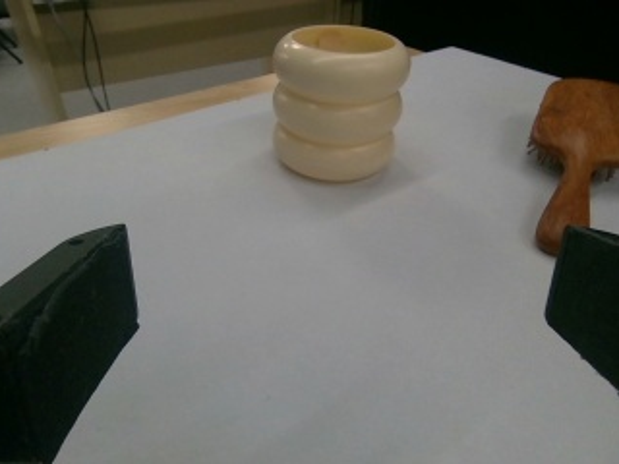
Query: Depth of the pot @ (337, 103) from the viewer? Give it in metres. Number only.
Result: 0.300
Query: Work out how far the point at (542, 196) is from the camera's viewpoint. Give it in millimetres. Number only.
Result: 340
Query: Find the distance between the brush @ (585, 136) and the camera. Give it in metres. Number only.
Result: 0.343
